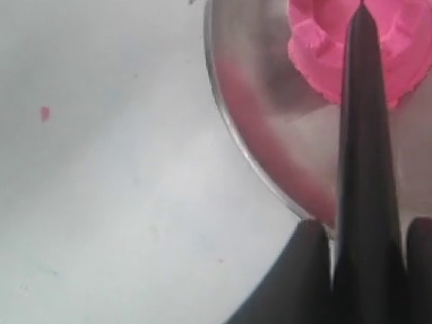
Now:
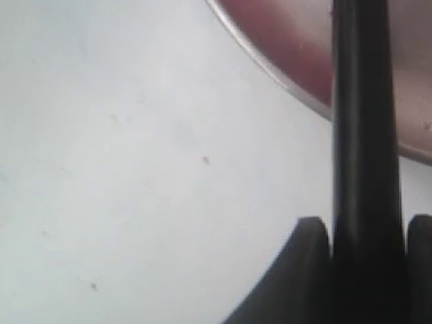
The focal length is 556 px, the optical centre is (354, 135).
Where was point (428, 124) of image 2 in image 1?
hidden
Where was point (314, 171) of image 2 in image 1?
hidden
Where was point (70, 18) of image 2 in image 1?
[128, 155]
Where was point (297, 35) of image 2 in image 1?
[301, 172]
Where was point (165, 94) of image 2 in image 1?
[197, 212]
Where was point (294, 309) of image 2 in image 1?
on the gripper
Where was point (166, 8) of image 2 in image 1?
[202, 150]
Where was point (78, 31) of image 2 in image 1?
[133, 164]
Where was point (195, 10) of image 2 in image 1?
[224, 152]
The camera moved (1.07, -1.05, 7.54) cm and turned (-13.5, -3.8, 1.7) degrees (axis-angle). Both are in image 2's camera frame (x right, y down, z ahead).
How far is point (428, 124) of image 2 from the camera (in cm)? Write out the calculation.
Match in image 1: hidden, so can't triangulate
Depth by eye ≈ 17.7 cm
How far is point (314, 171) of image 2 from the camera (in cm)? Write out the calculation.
Match in image 1: hidden, so can't triangulate
Depth by eye ≈ 19.3 cm
